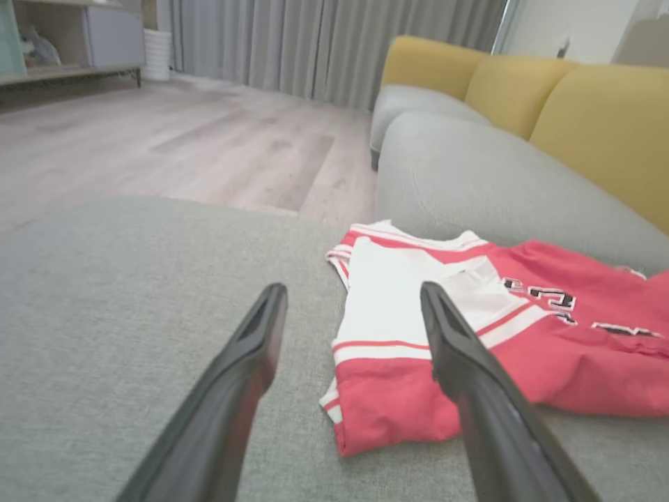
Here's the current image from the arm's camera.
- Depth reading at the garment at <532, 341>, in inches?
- Approximately 8.0 inches.
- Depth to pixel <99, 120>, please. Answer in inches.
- Roughly 68.4 inches.
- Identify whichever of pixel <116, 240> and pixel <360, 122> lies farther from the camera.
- I think pixel <360, 122>.
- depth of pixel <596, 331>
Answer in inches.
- Looks like 8.9 inches.
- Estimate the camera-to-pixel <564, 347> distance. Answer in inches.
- The depth is 7.5 inches.
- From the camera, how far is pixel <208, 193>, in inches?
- It's 48.4 inches away.
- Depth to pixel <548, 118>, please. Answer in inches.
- 51.4 inches or so.
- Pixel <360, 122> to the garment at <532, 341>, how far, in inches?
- Roughly 110.8 inches.
